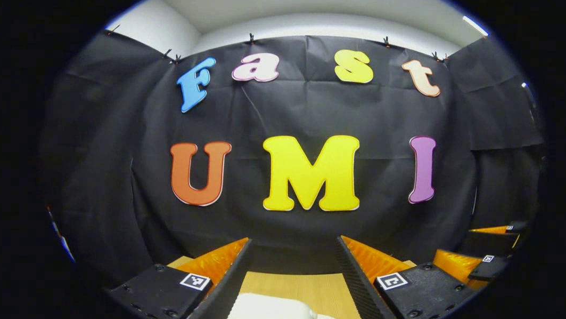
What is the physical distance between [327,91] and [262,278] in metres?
0.85

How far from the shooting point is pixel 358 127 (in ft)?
1.77

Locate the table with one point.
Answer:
(327, 293)

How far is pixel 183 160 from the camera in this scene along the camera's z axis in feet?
2.03

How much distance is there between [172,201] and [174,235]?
0.18 m

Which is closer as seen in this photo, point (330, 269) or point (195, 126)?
point (330, 269)

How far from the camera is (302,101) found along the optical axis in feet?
1.92

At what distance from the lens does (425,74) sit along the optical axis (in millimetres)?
524

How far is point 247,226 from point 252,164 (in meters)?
0.25

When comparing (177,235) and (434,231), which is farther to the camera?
(177,235)

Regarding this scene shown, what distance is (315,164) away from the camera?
0.54 m

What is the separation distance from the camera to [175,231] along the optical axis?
573 mm

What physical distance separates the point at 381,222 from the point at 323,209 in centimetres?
22.1

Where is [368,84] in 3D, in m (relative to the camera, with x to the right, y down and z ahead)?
(0.341, -0.359, 0.565)

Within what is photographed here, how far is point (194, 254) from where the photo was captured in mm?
551

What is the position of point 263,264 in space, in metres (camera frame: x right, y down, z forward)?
(-0.083, 0.444, 0.517)

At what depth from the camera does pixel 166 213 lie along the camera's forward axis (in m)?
0.59
